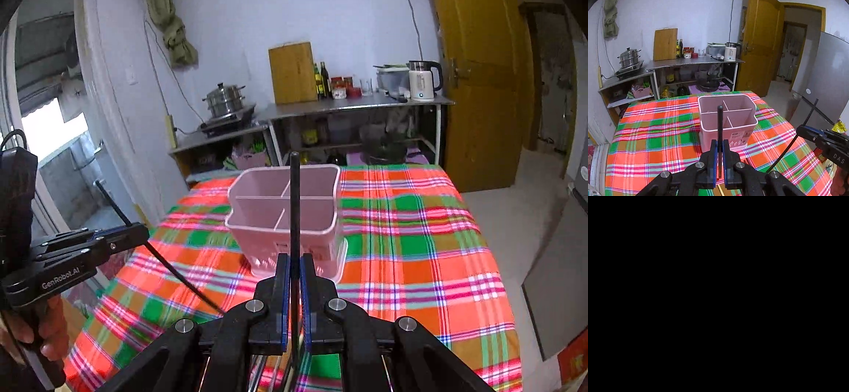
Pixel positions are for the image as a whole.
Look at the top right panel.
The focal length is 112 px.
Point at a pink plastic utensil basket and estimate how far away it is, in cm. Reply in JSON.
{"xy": [727, 117], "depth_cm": 29.8}
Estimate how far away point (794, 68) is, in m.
3.102
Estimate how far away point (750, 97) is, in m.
0.632
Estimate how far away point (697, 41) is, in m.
1.332
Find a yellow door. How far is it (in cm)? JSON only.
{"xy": [760, 46], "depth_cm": 140.2}
